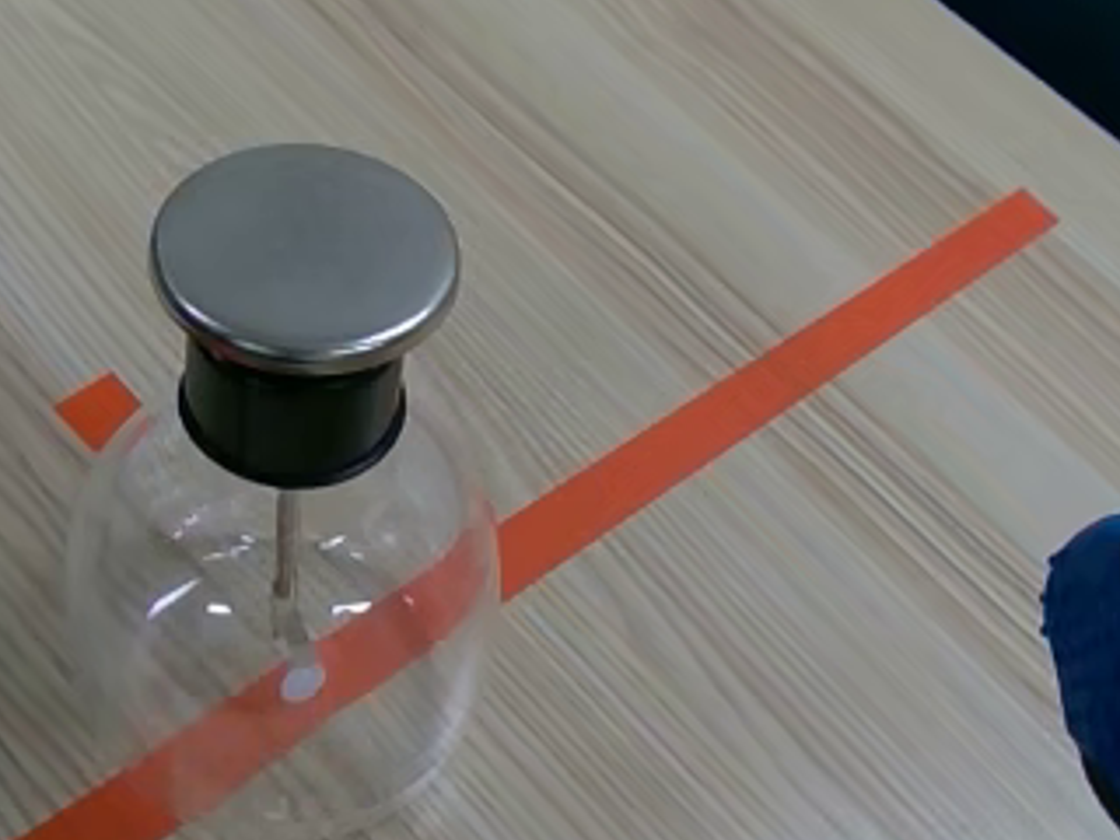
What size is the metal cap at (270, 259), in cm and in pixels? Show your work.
Actual span ≈ 4.8 cm
Edge pixels: (152, 259), (456, 259)
Apparent span = 456 - 152 = 304 px
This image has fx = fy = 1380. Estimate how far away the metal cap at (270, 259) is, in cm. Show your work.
Depth = focal length × actual span / apparent span = 1380 × 4.8 / 304 = 21.8 cm
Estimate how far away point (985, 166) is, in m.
0.514
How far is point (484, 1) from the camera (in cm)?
50.9
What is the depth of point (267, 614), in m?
0.258
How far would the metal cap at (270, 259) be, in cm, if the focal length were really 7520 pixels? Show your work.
Depth = focal length × actual span / apparent span = 7520 × 4.8 / 304 = 118.7 cm
